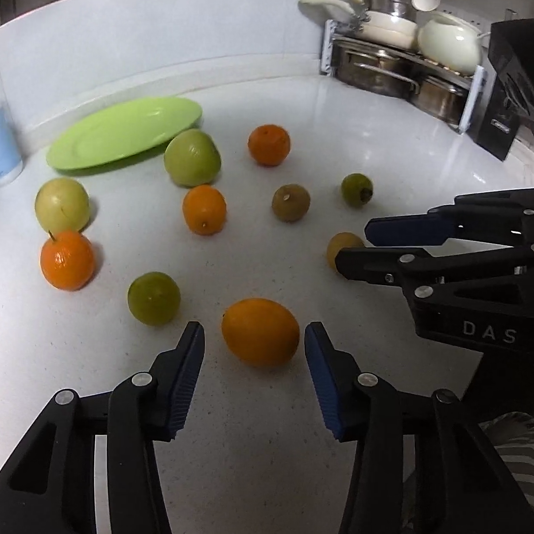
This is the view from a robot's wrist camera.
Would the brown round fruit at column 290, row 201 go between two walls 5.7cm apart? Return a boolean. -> true
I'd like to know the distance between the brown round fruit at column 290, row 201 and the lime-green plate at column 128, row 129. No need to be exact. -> 28cm
